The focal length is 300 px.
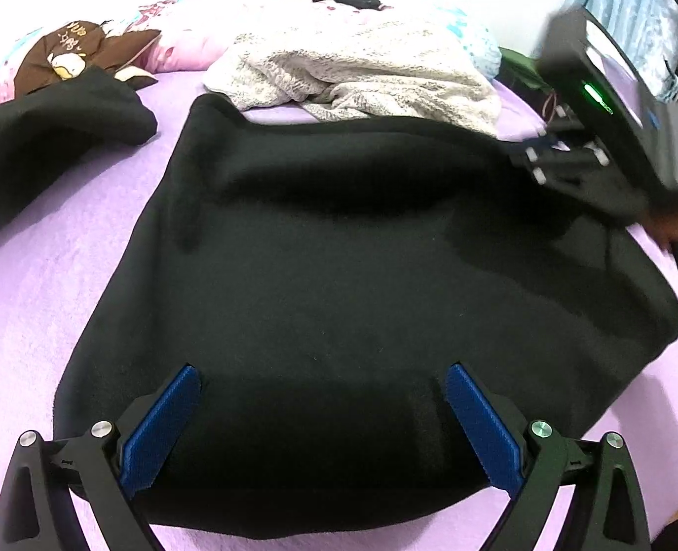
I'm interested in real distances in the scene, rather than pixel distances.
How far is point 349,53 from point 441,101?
0.141 m

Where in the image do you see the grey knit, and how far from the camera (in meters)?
[354, 77], 0.358 meters

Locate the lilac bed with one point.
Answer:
(4, 334)

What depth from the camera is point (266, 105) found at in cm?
39.2

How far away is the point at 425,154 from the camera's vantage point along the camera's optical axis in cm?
18.2

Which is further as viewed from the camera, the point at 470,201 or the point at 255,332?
the point at 470,201

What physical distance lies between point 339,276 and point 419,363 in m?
0.065

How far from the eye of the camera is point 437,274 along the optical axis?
0.596 ft

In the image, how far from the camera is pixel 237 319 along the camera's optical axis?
147 millimetres

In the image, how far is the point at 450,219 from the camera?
0.202 meters

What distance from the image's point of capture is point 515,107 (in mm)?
582

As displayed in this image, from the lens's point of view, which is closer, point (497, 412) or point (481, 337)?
point (497, 412)

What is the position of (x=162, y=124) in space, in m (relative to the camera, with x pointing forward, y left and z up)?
(0.342, 0.247, 0.219)

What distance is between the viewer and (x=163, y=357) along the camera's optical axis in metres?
0.124

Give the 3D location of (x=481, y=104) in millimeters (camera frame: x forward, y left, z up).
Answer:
(355, -208, 245)

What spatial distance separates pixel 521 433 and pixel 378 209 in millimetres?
159

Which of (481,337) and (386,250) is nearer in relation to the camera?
(481,337)

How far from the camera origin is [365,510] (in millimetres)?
104

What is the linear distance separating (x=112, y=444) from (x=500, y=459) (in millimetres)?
109

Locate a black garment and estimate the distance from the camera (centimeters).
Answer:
[325,285], 16.9 centimeters
